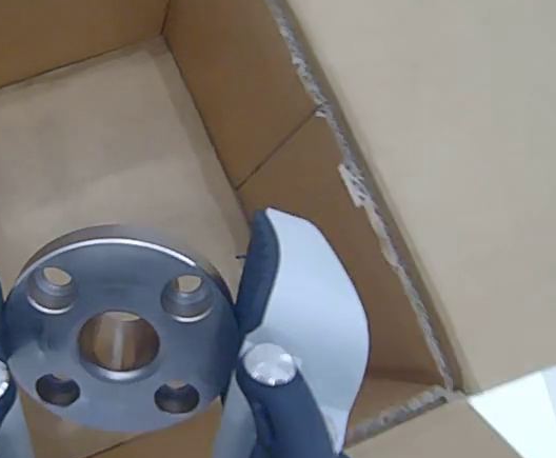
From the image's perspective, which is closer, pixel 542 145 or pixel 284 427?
pixel 284 427

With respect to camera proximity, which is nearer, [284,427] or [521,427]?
[284,427]

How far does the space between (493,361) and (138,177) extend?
25.8 centimetres

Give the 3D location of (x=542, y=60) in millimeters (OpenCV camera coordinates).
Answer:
(119, -77, 265)

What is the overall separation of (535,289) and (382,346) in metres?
0.078

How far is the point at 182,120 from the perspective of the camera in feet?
1.304

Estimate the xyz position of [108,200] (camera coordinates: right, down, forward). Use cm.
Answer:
(-12.7, -2.2, 36.6)

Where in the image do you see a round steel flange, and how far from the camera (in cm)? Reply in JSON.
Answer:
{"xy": [117, 336], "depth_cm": 10.8}

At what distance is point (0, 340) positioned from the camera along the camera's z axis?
0.093m

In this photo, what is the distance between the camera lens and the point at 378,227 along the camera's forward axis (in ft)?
0.863

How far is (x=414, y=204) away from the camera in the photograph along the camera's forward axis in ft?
0.837

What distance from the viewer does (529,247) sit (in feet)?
0.843

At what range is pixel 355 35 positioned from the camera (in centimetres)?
26.1

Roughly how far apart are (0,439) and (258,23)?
258 millimetres

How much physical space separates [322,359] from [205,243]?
0.970 feet

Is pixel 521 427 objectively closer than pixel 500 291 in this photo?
No

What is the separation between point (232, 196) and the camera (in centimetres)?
39.9

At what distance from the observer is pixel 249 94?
0.325 meters
